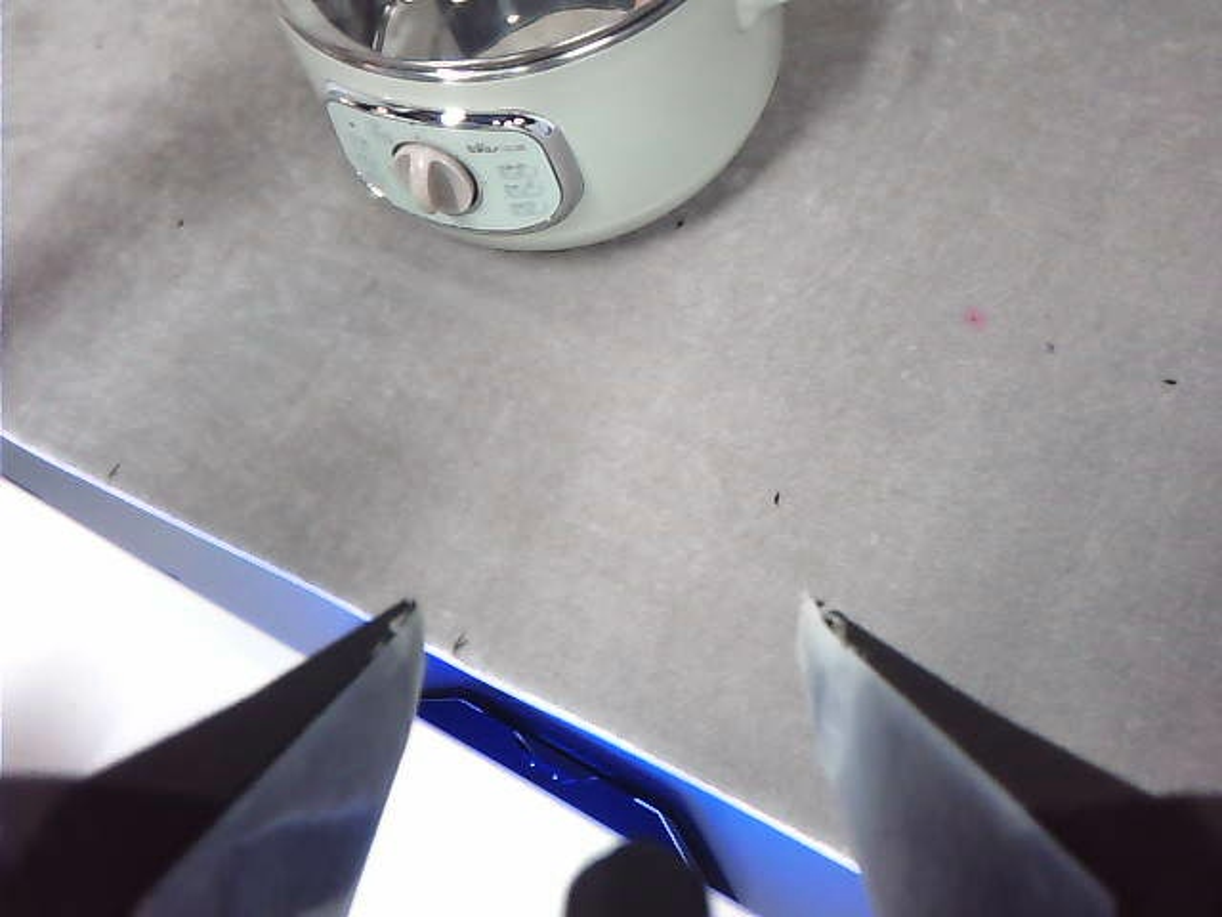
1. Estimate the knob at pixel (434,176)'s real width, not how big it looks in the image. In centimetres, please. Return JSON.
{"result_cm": 3.6}
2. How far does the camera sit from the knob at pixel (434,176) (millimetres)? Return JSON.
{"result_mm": 389}
